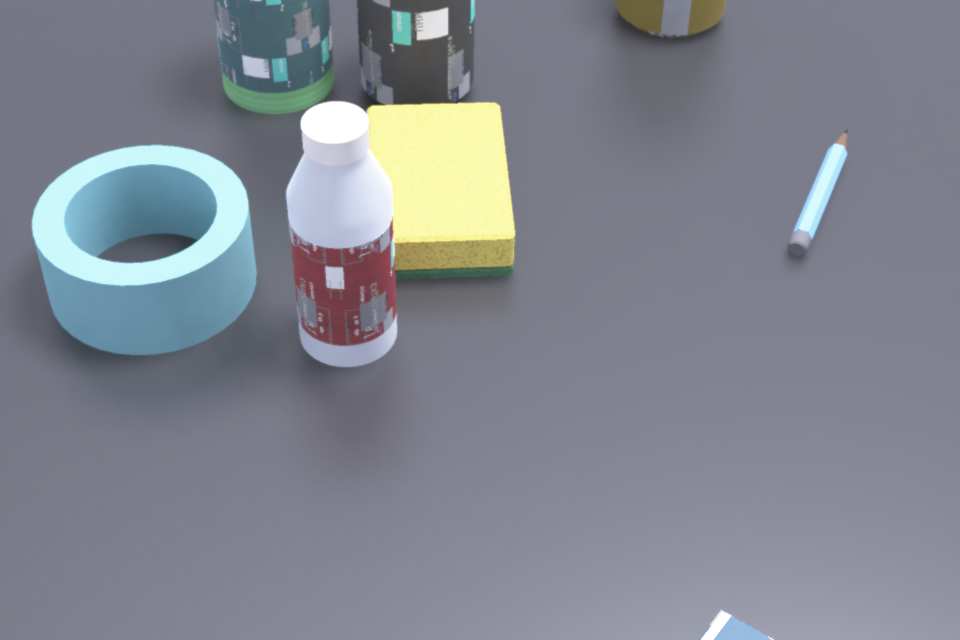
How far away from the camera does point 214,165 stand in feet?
2.67

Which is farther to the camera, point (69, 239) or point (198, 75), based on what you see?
point (198, 75)

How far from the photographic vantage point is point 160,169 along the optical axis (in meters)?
0.82

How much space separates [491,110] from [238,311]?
190mm

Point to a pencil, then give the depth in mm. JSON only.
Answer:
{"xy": [818, 197], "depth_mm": 860}

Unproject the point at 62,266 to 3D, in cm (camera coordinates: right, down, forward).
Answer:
(-20.2, -2.6, 75.7)

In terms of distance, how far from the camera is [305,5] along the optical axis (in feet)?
2.89

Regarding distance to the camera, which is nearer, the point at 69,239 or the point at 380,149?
the point at 69,239

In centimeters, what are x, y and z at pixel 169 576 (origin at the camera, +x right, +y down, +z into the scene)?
(-13.6, 11.2, 68.8)

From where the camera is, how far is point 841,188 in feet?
2.89

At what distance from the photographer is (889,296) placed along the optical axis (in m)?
0.82

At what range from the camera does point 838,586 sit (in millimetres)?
688

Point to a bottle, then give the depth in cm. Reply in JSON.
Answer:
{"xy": [342, 240], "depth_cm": 72.0}

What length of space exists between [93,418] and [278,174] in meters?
0.20

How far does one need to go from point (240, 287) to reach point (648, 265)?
8.46 inches

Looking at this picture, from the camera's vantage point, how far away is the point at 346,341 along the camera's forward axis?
2.513ft

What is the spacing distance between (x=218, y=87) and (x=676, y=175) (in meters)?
0.28

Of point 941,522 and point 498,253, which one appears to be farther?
point 498,253

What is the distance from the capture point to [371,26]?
889 millimetres
